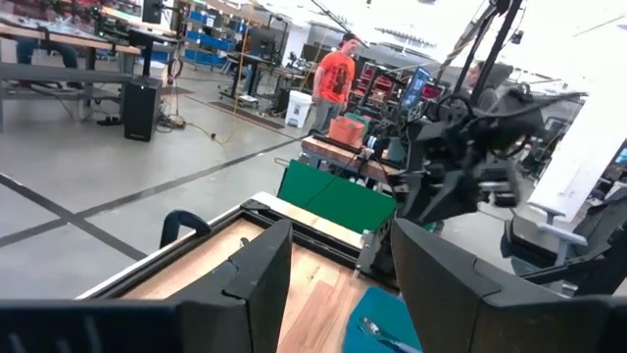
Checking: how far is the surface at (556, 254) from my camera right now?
Roughly 179 centimeters.
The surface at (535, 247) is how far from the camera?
Roughly 185 centimeters.
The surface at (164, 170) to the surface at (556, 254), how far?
Roughly 299 centimeters.
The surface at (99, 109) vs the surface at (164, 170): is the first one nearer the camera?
No.
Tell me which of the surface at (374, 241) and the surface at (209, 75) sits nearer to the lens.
The surface at (374, 241).
